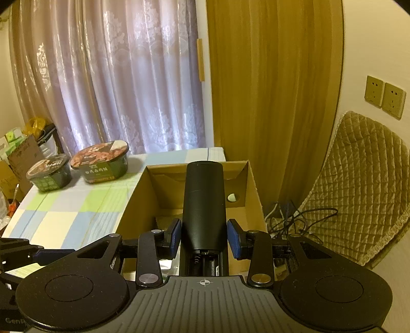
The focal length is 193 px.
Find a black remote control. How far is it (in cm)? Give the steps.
Location: (205, 200)
Edge pixels: (182, 219), (226, 219)
Span in the image = 226 − 182 = 44 px
True span ≈ 3.0 cm
Distance from the camera = focal length × true span / span in the image = 193 × 3.0 / 44 = 13.2 cm
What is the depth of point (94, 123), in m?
1.318
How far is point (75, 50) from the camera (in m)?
0.943
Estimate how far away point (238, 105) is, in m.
0.578
